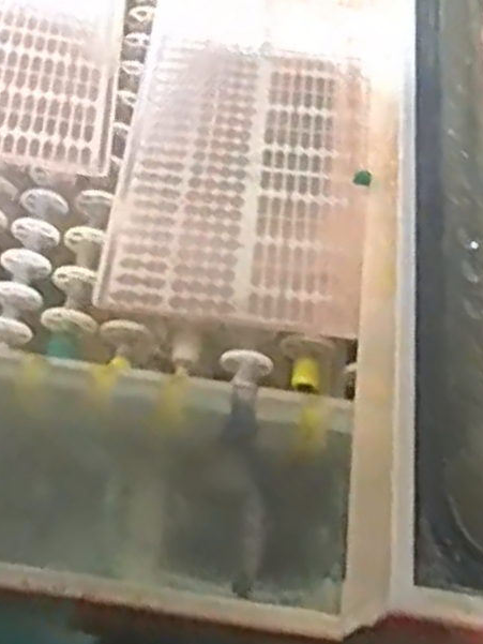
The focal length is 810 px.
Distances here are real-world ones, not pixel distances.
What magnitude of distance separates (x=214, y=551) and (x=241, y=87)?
36.8 cm

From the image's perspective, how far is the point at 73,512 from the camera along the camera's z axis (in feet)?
1.794

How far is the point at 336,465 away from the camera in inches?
21.14

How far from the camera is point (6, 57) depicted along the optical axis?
2.160 ft

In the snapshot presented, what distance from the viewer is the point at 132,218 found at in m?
0.633

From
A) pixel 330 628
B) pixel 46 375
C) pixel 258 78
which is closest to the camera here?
pixel 330 628

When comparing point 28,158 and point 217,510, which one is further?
point 28,158

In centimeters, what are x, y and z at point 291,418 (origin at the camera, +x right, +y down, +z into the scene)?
(3.1, 5.7, 53.0)

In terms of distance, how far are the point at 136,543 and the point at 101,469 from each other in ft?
0.159

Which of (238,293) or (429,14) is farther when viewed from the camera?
(238,293)

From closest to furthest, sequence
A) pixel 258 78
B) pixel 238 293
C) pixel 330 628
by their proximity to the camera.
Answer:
pixel 330 628 → pixel 238 293 → pixel 258 78

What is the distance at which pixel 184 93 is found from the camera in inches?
26.74

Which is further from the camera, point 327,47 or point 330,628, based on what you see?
point 327,47

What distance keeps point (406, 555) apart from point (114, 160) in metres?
0.395

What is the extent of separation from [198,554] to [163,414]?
8.6 centimetres

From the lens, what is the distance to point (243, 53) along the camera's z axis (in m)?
0.699

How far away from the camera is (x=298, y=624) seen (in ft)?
1.569

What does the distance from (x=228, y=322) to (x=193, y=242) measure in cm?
7.0

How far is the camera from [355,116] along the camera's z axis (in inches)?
27.39

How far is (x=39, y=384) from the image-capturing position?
0.531 meters

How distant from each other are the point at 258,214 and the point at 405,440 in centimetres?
28.1

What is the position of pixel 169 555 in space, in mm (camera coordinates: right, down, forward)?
(-44, 137, 533)

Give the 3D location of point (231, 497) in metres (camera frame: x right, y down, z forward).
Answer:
(-0.007, 0.107, 0.551)
